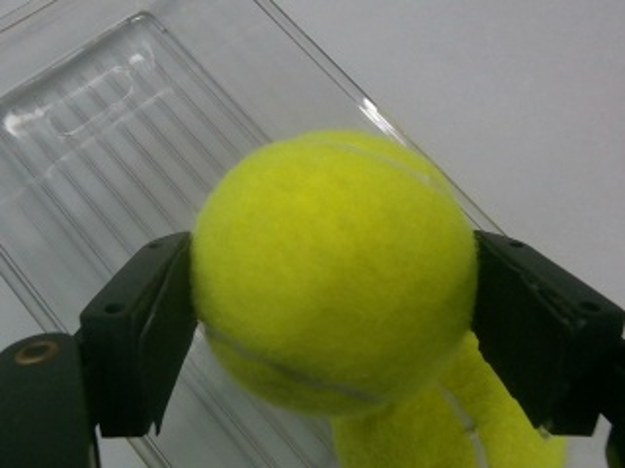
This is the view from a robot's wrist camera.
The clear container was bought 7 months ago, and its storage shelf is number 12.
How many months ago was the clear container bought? The clear container was bought 7 months ago.
please estimate depth for the spot at (125, 369)
I need it in millimeters. Write numbers in words. Sixty-two millimetres.
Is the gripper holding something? Yes, it is.
If you measured straight from the spot at (51, 192) to the yellow tennis ball seen at (334, 268) with a ruler, what would you get? I need it in millimeters. Write numbers in words. One hundred fifty-five millimetres.
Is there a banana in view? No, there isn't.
I need to know if the yellow tennis ball seen at (334, 268) is closer than 40 millimetres to the camera. Reply YES or NO. NO.
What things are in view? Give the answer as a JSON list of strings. ["tennis ball held in the gripper", "tennis ball below the held one", "clear plastic tray", "black gripper fingers", "plain pale surface"]
